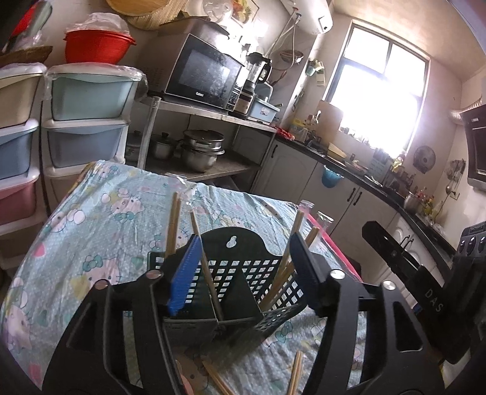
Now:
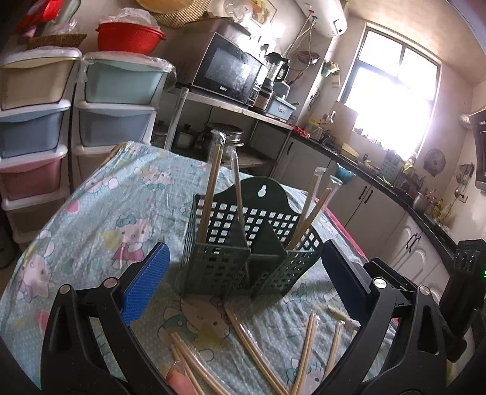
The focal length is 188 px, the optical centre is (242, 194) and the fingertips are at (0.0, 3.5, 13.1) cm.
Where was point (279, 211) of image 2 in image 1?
[255, 258]
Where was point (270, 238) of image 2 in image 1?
[243, 296]
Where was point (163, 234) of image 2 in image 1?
[131, 278]
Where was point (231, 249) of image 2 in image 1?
[196, 321]
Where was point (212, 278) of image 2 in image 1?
[181, 338]
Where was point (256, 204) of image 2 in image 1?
[225, 257]
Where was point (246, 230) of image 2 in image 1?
[217, 280]
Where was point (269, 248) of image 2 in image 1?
[242, 306]
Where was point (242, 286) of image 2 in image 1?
[217, 338]
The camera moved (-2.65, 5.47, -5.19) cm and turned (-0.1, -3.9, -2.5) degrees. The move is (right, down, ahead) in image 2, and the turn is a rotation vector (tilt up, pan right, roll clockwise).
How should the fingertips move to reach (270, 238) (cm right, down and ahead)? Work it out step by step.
Same point in image 1: (243, 296)
Lens distortion: too large to triangulate
Depth ≈ 24.9 cm
Right of the camera ≈ 3.8 cm
Down from the camera ≈ 6.1 cm
From the fingertips = (right, down, depth) - fingertips = (3.8, 6.1, 24.9) - (0.0, 3.5, 13.1) = (3.8, 2.6, 11.8) cm
Between the fingers? no
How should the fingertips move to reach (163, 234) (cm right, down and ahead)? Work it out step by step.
Same point in image 1: (131, 278)
Lens distortion: too large to triangulate
Depth ≈ 29.8 cm
Right of the camera ≈ -13.6 cm
Down from the camera ≈ 7.0 cm
From the fingertips = (right, down, depth) - fingertips = (-13.6, 7.0, 29.8) - (0.0, 3.5, 13.1) = (-13.6, 3.5, 16.7) cm
Between the fingers? no
